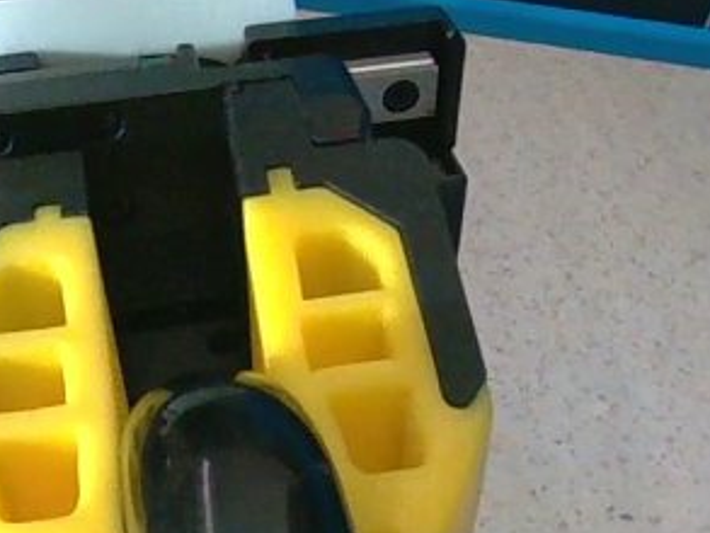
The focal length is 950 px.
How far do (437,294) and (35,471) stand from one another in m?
0.053

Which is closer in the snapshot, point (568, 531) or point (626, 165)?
point (568, 531)

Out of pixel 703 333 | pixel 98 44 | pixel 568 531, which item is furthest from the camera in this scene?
pixel 703 333

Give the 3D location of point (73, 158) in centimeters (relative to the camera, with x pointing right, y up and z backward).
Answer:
(-3.9, 1.5, -13.0)

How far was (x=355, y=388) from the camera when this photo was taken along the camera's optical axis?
0.112m

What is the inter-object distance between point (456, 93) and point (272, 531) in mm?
97

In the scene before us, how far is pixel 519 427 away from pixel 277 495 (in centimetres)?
33.7

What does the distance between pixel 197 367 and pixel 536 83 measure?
0.521m

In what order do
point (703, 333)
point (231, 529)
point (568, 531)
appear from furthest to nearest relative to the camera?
point (703, 333), point (568, 531), point (231, 529)

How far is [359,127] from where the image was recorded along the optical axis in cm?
13.4

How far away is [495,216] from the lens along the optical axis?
1.713ft

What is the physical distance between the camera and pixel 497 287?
47.8cm

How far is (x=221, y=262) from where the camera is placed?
0.157m

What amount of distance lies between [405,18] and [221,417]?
89mm

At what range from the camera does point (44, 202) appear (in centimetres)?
12.3

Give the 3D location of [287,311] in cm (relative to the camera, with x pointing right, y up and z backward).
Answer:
(-0.8, -0.6, -11.6)

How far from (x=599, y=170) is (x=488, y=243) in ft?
0.372

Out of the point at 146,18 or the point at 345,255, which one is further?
the point at 146,18

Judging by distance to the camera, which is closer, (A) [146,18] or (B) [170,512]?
(B) [170,512]

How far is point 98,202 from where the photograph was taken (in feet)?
0.473

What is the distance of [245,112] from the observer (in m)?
0.134

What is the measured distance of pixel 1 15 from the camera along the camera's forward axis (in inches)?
5.66

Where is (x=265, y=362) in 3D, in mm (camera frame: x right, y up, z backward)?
(-11, -12, -113)
